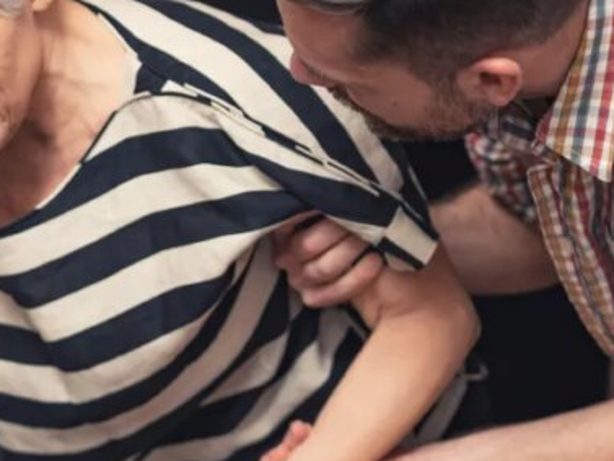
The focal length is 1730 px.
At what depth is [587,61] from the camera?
1.48 metres

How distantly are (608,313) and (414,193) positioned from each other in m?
0.24

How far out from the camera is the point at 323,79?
58.9 inches

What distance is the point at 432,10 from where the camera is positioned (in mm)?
1392

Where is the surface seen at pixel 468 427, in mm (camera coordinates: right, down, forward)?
(176, 215, 1881)

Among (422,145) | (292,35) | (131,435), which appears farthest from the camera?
(422,145)

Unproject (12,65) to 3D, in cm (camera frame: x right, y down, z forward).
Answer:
(-26, -15, 154)

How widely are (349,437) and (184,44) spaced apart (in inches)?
16.1

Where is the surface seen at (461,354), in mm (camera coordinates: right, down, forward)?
(154, 123, 1714)

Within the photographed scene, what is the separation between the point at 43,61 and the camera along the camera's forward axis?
63.2 inches

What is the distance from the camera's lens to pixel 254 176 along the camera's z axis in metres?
1.60

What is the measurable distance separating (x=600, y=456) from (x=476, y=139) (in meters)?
0.37

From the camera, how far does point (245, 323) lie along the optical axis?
170 centimetres

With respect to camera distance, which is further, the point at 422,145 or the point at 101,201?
the point at 422,145

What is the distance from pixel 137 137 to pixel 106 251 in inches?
4.6

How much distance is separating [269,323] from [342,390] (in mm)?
100

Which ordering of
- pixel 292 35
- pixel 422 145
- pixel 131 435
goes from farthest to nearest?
pixel 422 145 → pixel 131 435 → pixel 292 35

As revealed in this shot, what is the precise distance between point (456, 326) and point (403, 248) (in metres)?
0.12

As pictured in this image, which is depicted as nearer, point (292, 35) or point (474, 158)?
point (292, 35)

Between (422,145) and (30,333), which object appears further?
(422,145)

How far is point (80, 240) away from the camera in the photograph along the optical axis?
1646 millimetres

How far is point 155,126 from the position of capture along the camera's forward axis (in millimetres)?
1607

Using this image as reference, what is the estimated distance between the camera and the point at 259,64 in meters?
1.63
